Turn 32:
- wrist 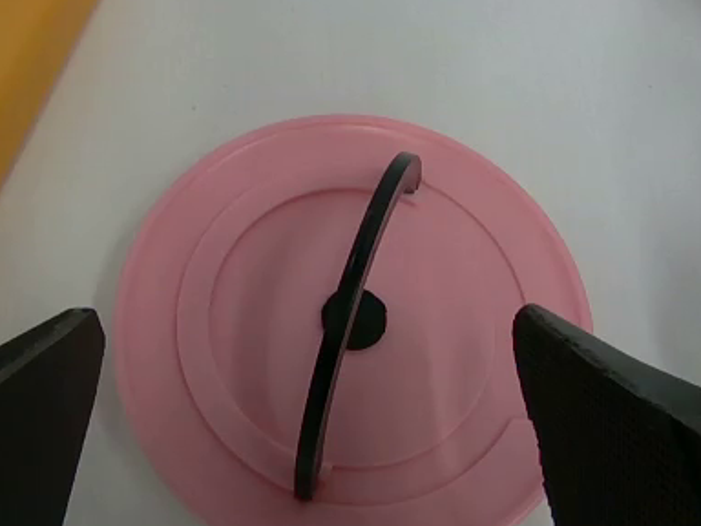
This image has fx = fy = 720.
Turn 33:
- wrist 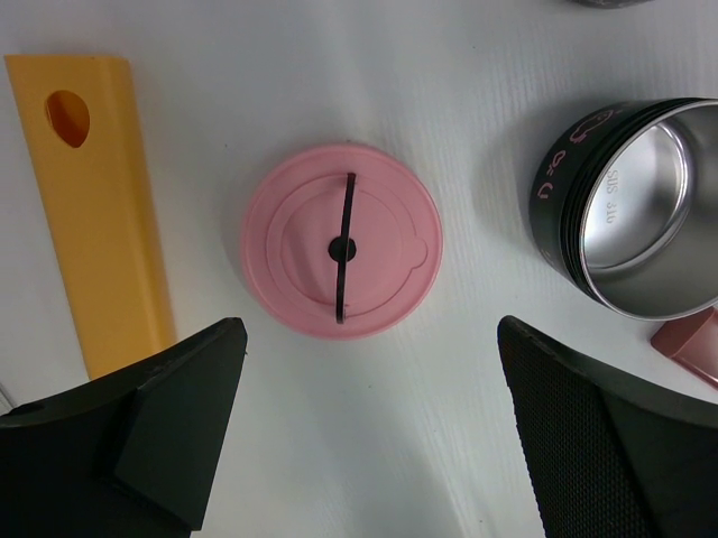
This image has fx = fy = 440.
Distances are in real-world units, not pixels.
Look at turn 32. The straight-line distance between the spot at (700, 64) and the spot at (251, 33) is 15.4 centimetres.
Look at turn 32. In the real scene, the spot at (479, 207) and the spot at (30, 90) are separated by 13.7 centimetres, point to point.
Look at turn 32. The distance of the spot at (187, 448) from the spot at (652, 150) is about 17.0 centimetres.
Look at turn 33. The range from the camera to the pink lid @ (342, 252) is 24.6 centimetres.
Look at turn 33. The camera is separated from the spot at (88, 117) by 21.8 centimetres.
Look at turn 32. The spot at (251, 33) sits 23.7 centimetres from the camera.
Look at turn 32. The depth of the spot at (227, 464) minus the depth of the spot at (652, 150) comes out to -6.8 centimetres.
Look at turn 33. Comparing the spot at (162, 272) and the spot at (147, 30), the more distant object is the spot at (162, 272).
